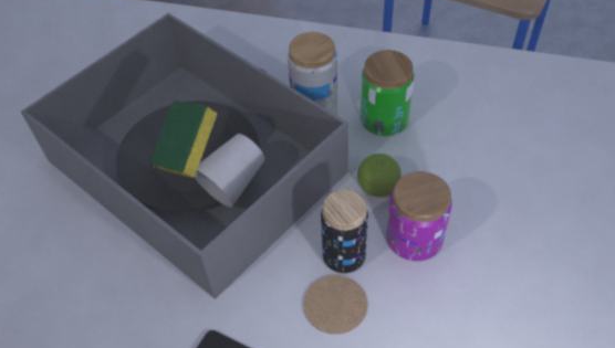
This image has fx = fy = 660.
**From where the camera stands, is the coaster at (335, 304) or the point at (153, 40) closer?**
The coaster at (335, 304).

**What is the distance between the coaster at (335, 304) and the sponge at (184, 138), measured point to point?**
Approx. 321 millimetres.

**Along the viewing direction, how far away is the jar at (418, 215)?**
Approx. 882 millimetres.

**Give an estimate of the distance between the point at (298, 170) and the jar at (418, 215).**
Approx. 182 millimetres.

